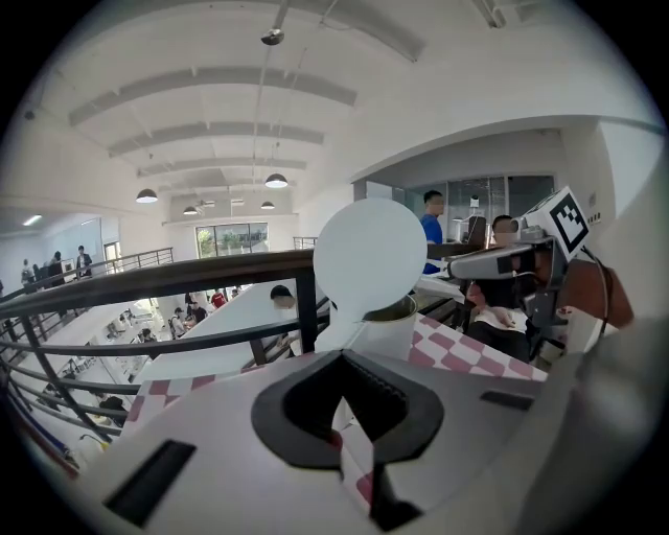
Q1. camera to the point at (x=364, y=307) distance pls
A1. 6.3 in.

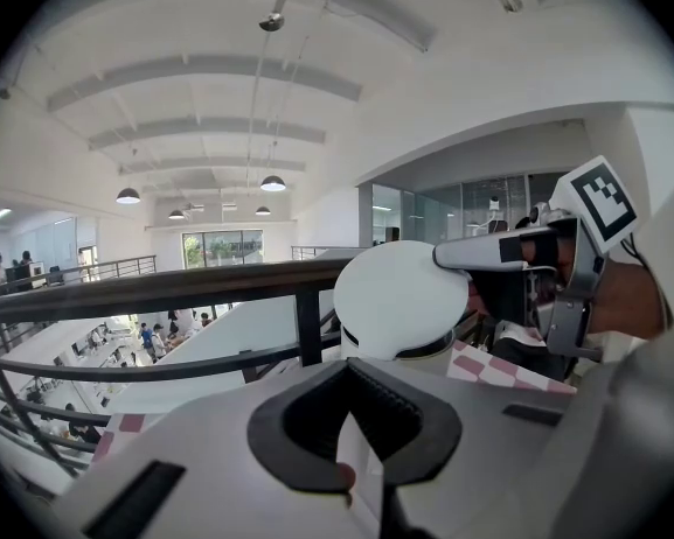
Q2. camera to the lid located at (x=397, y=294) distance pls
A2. 5.9 in.

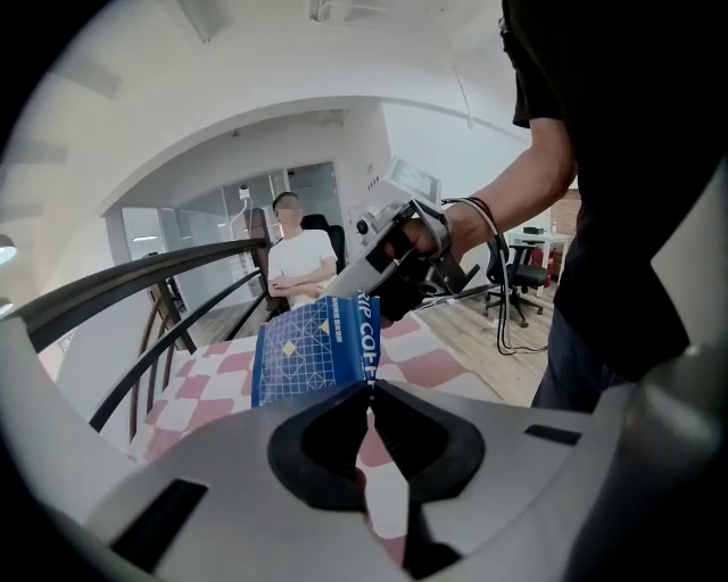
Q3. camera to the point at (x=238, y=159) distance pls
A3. 86.6 in.

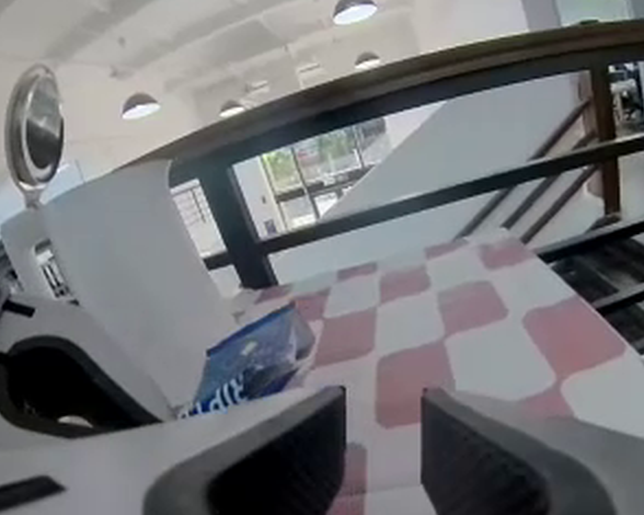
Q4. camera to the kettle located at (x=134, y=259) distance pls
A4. 12.1 in.

